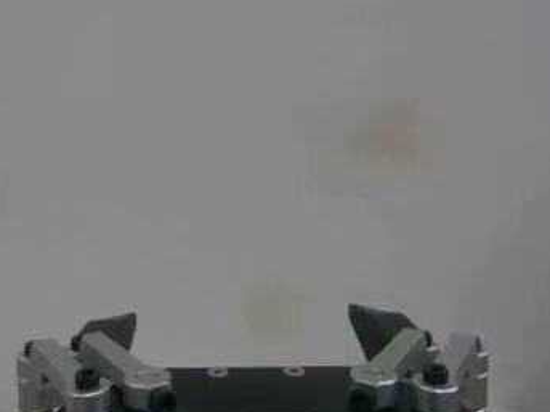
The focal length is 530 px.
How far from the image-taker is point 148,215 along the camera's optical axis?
0.580m

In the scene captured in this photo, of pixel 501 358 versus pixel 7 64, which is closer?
pixel 7 64

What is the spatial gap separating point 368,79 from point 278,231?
189 mm

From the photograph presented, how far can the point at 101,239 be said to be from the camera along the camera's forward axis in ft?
1.909

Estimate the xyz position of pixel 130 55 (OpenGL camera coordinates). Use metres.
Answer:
(-0.157, 0.163, -0.557)

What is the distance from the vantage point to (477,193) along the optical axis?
0.591 m

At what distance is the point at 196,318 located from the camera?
1.958ft

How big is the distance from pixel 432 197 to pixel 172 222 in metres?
0.284

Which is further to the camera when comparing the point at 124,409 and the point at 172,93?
the point at 172,93

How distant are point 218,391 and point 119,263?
1.507ft

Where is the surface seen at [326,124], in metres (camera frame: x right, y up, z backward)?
(0.053, 0.088, -0.575)

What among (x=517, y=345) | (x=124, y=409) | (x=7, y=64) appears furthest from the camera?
(x=517, y=345)

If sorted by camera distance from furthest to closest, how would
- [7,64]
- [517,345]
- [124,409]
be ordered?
[517,345]
[7,64]
[124,409]

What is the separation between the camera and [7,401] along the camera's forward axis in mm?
604

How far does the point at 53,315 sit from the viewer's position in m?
0.592

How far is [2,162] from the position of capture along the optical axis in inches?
22.33

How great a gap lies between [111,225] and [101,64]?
6.97 inches

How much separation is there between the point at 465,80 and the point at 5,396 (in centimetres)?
63.4

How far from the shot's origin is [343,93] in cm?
57.2

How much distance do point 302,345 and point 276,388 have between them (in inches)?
18.09

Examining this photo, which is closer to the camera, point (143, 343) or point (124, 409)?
point (124, 409)

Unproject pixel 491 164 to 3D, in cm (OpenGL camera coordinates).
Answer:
(22.8, 4.5, -58.8)

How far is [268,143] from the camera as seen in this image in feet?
1.887
